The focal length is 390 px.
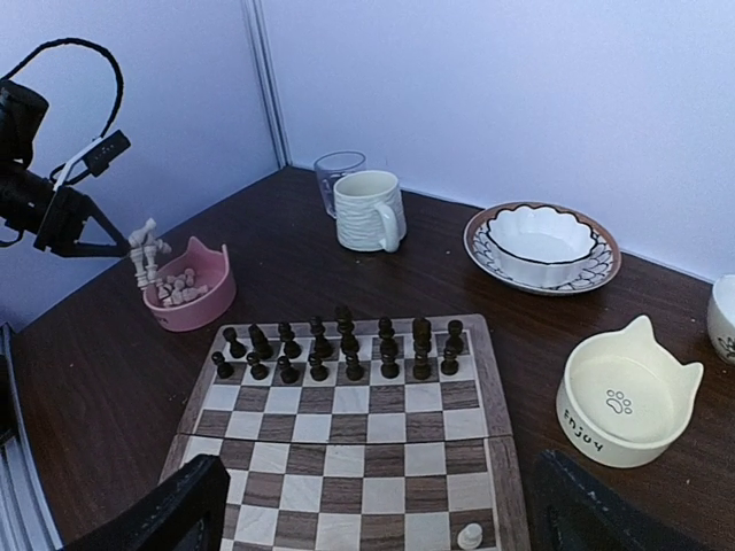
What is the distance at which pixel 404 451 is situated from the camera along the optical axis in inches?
10.87

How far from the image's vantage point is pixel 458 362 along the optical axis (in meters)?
0.342

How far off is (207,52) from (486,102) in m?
0.572

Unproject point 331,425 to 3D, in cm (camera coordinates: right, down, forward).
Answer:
(-3.4, 12.6, 30.2)

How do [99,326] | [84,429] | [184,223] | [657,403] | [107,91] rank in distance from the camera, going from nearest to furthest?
[657,403] → [84,429] → [99,326] → [107,91] → [184,223]

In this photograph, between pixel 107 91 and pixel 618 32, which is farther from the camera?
pixel 107 91

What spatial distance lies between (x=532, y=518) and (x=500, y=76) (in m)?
0.546

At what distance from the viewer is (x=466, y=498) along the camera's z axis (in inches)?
9.36

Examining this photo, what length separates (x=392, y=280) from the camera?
0.489 meters

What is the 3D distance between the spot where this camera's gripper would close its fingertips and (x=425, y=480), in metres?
0.192

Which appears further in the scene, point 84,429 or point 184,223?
point 184,223

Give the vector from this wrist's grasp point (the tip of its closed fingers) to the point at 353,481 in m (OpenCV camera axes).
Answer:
(-0.016, 0.100, 0.167)

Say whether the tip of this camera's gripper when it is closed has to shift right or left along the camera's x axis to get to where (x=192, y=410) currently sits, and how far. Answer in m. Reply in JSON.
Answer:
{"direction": "left", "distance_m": 0.170}

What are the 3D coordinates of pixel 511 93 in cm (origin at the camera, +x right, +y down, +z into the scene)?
(20.3, -26.2, 50.6)

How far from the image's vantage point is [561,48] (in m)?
0.424

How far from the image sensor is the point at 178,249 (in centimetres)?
62.0

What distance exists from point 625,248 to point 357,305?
0.410 meters

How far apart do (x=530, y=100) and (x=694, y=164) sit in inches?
9.93

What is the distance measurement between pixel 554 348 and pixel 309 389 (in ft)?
0.814

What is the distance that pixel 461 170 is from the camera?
2.081ft

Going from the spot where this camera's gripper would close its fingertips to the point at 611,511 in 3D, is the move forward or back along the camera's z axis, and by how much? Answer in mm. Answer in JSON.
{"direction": "back", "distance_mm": 36}

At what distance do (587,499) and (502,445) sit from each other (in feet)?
0.747

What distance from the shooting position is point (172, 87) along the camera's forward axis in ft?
2.116

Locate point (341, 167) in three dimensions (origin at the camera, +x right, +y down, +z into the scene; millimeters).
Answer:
(-49, -163, 591)

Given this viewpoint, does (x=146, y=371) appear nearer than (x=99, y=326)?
Yes

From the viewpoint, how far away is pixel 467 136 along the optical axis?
0.592 m

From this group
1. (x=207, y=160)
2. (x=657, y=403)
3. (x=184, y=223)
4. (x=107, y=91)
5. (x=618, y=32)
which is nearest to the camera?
(x=657, y=403)
